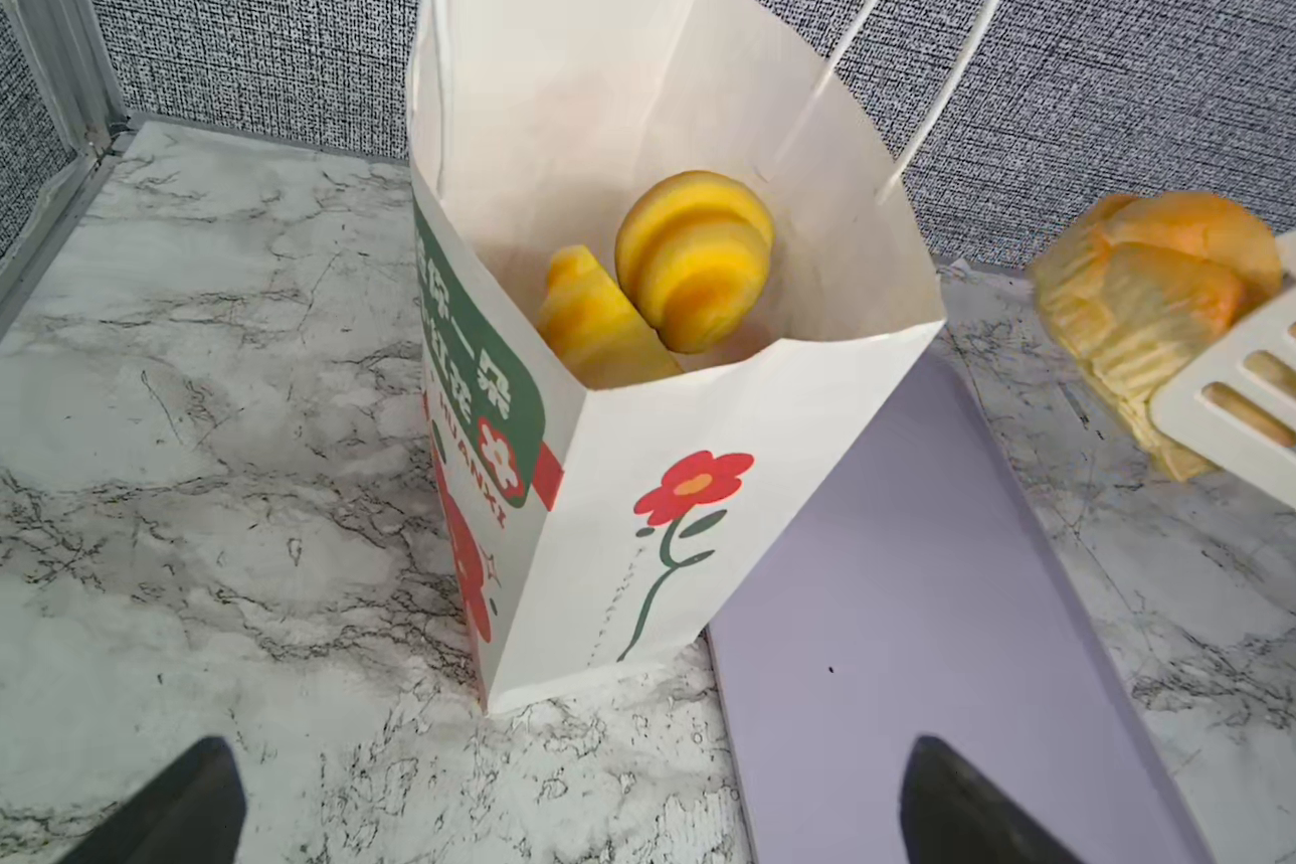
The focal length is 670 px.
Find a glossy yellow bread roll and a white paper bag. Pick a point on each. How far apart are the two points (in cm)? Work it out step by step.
Glossy yellow bread roll: at (699, 230), depth ≈ 24.8 cm
White paper bag: at (618, 498), depth ≈ 19.2 cm
Offset across the image ≈ 9.1 cm
Depth offset = 24.8 - 19.2 = 5.6 cm
Straight-line distance = √(offset across the image² + depth offset²) = √(9.1² + 5.6²) = 10.7 cm
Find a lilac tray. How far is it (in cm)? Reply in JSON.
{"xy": [907, 620], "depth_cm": 42.2}
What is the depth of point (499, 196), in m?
0.343
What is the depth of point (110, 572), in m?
0.352
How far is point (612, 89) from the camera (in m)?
0.314
